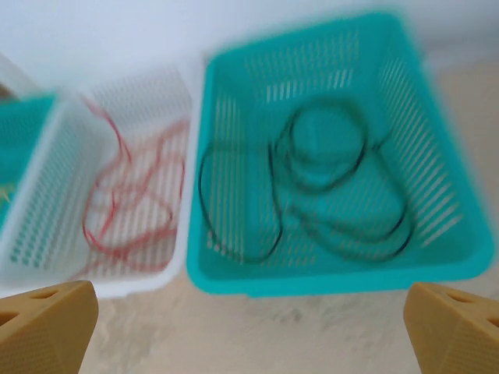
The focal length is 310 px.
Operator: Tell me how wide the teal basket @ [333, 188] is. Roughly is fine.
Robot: Approximately 255mm.
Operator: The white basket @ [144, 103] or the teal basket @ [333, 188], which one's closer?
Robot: The teal basket.
